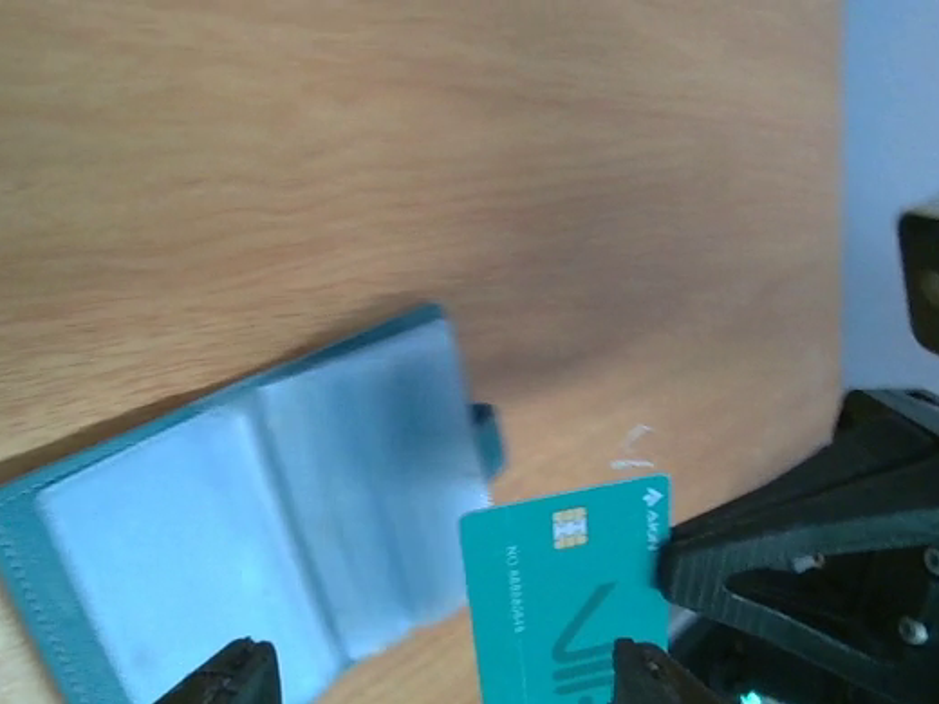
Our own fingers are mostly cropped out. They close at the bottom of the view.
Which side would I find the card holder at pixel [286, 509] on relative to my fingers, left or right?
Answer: Left.
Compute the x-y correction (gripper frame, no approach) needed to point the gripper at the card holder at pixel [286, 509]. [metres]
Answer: Left by 0.047 metres, down by 0.039 metres.
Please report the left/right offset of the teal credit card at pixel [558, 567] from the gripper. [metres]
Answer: Right by 0.028 metres.
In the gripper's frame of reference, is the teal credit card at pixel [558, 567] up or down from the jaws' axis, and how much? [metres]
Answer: Down by 0.036 metres.
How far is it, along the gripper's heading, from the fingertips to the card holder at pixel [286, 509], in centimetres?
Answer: 10.3 centimetres.
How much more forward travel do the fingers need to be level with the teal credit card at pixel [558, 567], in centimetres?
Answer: 7.3 centimetres.
